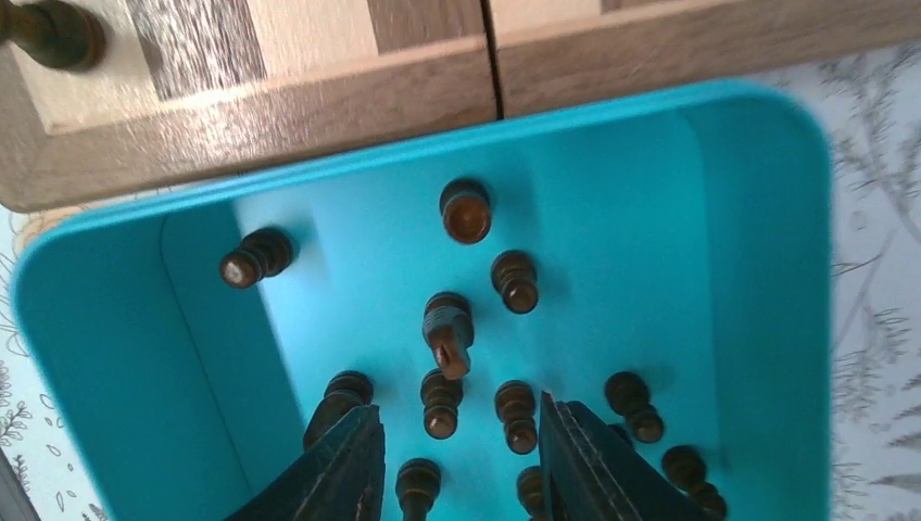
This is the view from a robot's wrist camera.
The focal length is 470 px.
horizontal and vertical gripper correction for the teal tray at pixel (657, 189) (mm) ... 60 to the right; 28 up
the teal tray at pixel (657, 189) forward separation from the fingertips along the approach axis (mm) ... 80
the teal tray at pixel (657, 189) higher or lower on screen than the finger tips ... higher
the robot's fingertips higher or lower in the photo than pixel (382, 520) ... higher
